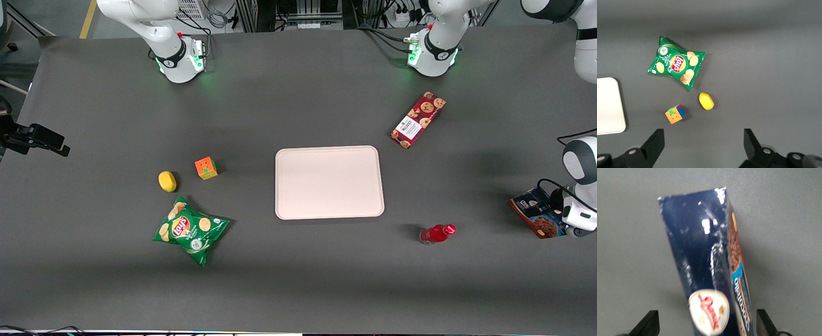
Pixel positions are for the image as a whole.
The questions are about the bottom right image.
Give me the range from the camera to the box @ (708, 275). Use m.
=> 0.106
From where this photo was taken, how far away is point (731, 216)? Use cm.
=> 13.0
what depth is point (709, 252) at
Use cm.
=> 10.5
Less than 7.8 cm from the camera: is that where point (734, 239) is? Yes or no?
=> No.
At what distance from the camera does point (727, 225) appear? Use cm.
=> 10.3
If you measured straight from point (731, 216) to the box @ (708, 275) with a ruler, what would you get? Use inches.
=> 2.1
